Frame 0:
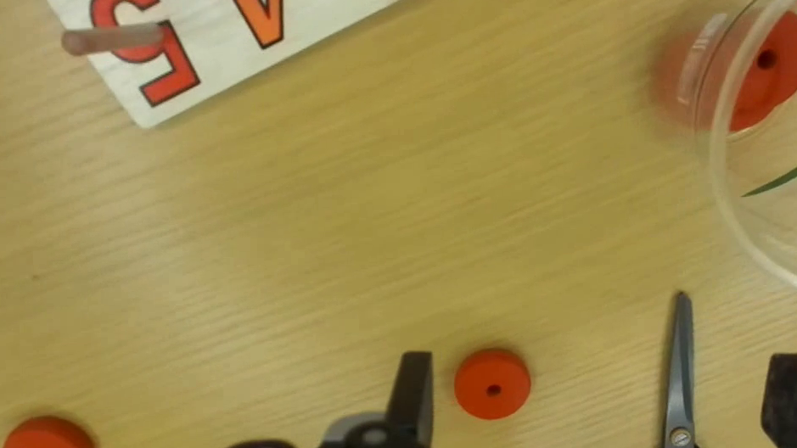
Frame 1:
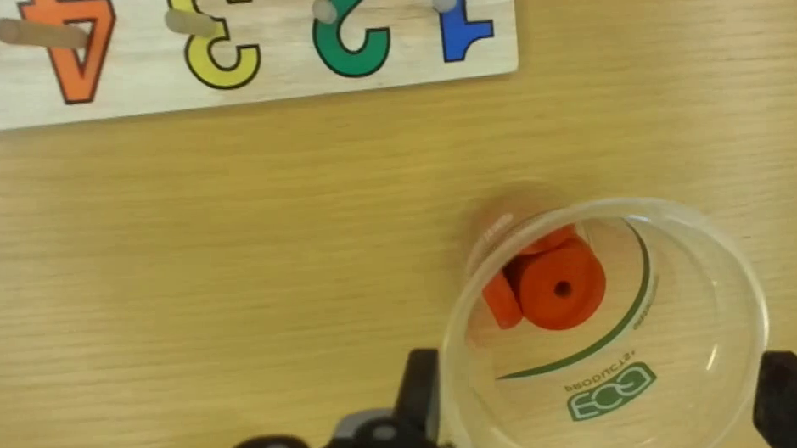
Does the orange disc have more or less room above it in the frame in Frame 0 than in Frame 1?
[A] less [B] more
[B] more
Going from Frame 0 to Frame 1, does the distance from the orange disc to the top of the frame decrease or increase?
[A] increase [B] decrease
[B] decrease
